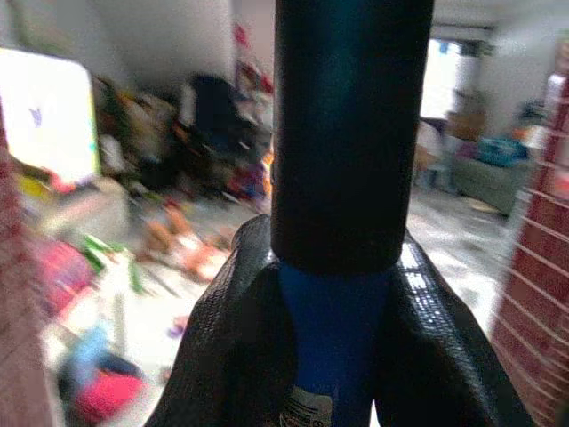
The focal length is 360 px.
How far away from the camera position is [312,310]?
0.06 meters

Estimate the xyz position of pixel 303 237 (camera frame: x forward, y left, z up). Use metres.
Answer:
(0.058, -0.003, -0.005)

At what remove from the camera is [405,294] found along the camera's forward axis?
6.3cm

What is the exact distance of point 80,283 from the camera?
0.92m

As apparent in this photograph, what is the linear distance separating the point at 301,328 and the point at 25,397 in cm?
81.9

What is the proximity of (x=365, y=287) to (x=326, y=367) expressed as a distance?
17 mm

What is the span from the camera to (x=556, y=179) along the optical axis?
590 mm

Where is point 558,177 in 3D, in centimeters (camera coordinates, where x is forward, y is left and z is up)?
(58.5, -44.8, 5.0)

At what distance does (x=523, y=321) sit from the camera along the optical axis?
643mm

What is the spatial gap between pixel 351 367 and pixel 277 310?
17 millimetres

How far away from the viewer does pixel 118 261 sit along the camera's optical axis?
1.10 metres

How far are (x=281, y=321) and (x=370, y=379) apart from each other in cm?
2.1

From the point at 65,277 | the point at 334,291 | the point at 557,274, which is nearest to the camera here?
the point at 334,291

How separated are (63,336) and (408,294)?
3.182 feet

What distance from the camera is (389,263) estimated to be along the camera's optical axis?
0.06 metres

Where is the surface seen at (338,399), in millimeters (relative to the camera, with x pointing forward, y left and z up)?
(67, -10, -35)

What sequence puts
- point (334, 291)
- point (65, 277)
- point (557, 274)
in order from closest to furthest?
1. point (334, 291)
2. point (557, 274)
3. point (65, 277)

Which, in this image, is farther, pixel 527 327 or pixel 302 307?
pixel 527 327

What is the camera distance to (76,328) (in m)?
0.88

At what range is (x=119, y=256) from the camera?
1119 mm

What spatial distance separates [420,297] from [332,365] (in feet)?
0.06

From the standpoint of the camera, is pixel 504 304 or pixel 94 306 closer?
pixel 504 304

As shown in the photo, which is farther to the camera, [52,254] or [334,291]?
[52,254]
